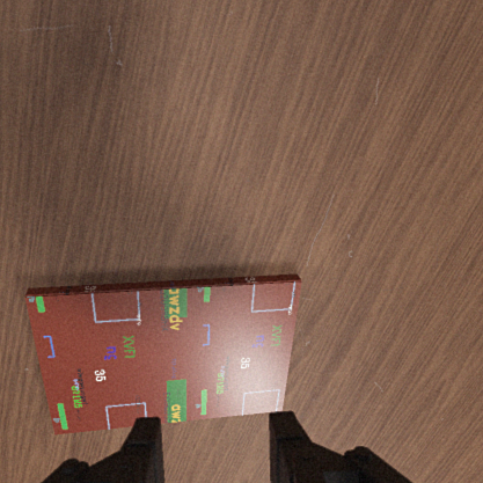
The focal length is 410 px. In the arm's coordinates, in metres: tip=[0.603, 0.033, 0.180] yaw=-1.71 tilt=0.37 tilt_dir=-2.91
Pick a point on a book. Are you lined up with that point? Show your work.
Book: pixel (163, 349)
Going straight down, the gripper lands at: (178, 264)
Gap right in the image ~ -0.015 m
Gap up in the image ~ -0.058 m
Image right, in the arm's axes = (cos(yaw), sin(yaw)) = (cos(-1.71), sin(-1.71)) = (-0.139, -0.990)
Image up, in the arm's axes = (-sin(yaw), cos(yaw)) = (0.990, -0.139)
Move = gap right * image right + gap up * image up = -0.015 * (-0.139, -0.990) + (-0.058) * (0.990, -0.139) = (-0.055, 0.023) m
New position = tip + move = (0.603, 0.033) + (-0.055, 0.023) = (0.548, 0.056) m
Distance to move = sqrt((-0.055)**2 + 0.023**2) = 0.060 m
Lined up (within 0.02 m)? 0.060 >= 0.02, so no
